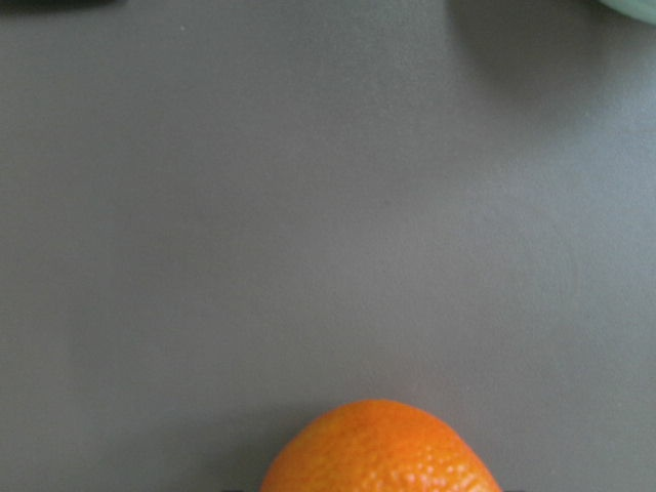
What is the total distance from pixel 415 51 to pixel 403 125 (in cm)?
2.8

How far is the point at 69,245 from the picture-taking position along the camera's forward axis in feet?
0.541

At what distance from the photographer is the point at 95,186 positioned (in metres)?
0.167

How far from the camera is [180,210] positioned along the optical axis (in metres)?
0.167

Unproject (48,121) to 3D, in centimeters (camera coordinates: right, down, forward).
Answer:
(-10.0, -4.4, 16.8)

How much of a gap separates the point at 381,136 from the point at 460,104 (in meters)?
0.032

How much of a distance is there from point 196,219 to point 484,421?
0.124 m

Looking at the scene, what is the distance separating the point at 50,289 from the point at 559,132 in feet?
0.624

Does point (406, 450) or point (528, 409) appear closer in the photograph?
point (406, 450)

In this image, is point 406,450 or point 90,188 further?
point 90,188

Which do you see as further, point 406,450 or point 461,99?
point 461,99

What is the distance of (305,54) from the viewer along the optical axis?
17.3cm

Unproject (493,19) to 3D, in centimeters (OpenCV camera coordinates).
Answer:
(6.2, -8.4, 17.8)

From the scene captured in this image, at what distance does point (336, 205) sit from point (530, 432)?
105 millimetres

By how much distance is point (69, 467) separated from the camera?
0.523 feet

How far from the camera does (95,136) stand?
0.168 meters

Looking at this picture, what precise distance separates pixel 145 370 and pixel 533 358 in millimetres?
136

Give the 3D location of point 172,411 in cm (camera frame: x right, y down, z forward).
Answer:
(-5.4, 5.7, 16.2)

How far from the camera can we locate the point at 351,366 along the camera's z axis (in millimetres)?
166

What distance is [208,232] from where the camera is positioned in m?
0.167

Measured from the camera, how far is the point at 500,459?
165 millimetres
